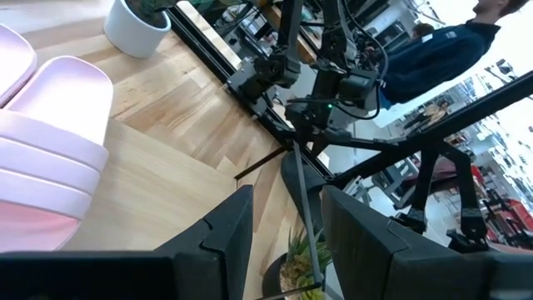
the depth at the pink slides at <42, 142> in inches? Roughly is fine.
9 inches

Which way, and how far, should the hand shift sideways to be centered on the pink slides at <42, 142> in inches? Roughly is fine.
Left 8 inches

